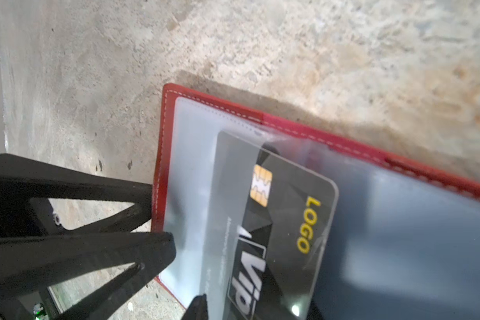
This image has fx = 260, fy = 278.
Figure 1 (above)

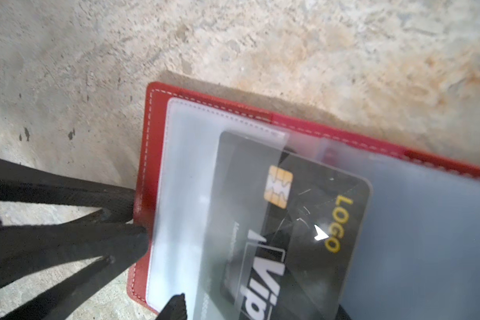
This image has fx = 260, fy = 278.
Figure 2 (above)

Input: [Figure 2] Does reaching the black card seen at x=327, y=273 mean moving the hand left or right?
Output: right
